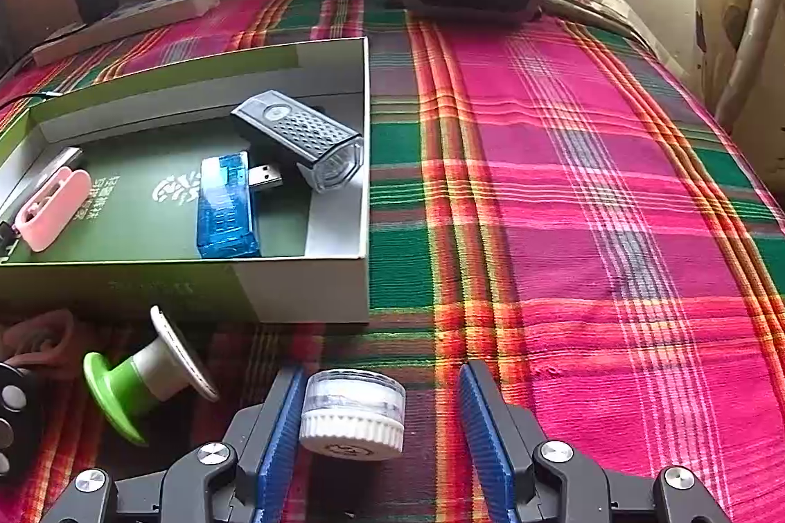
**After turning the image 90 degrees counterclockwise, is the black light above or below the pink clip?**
Above

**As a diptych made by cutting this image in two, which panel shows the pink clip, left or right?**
Left

